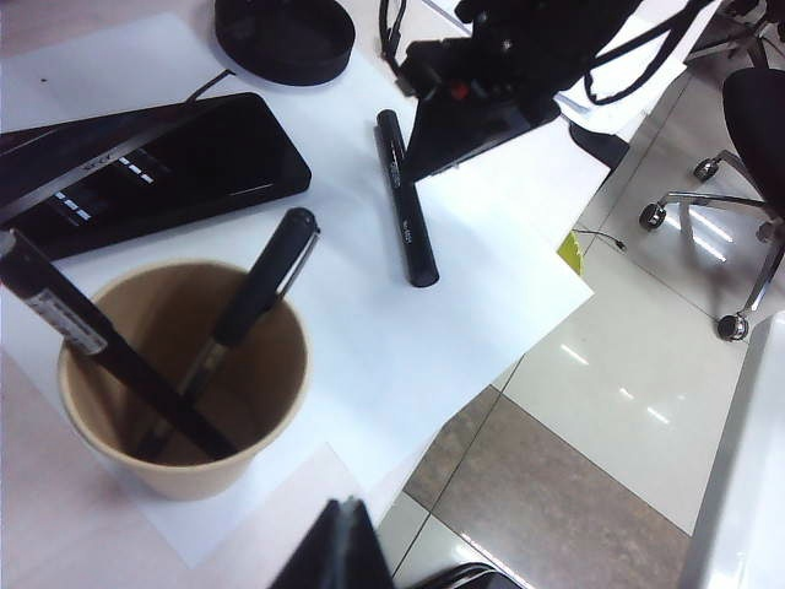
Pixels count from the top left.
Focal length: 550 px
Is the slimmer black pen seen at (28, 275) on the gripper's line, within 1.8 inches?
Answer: no
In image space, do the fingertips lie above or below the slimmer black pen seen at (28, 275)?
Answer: below
